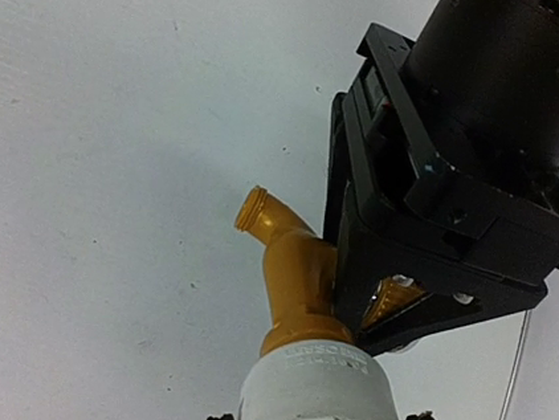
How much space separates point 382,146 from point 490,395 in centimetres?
47.1

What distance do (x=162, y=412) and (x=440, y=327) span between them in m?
0.210

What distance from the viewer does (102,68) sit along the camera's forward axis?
260mm

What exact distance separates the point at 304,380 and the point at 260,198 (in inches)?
4.01

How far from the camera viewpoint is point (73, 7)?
249mm

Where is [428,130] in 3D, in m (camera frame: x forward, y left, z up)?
(0.096, -0.033, 0.018)

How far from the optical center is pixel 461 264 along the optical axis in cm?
10.7

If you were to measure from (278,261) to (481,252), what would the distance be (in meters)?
0.078

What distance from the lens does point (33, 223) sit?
9.44 inches

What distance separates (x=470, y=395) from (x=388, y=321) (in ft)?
1.211

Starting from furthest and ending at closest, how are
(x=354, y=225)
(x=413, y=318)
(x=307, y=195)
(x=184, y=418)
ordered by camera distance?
(x=307, y=195) → (x=184, y=418) → (x=413, y=318) → (x=354, y=225)

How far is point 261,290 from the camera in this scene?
31.5 centimetres

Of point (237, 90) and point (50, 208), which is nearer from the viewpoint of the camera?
point (50, 208)

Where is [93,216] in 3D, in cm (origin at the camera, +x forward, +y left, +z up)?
(25.8, 11.1, -0.4)

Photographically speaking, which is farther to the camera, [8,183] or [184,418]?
[184,418]

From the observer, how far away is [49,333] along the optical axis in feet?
0.795

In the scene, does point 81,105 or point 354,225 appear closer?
point 354,225

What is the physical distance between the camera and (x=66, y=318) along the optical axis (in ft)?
0.814

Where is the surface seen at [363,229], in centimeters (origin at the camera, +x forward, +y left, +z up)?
(10.5, -1.9, -0.5)

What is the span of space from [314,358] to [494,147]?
0.219 ft

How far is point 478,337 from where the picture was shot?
445 mm

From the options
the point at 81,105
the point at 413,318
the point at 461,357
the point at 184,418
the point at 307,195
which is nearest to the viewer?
the point at 413,318

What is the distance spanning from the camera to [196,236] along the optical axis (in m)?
0.292
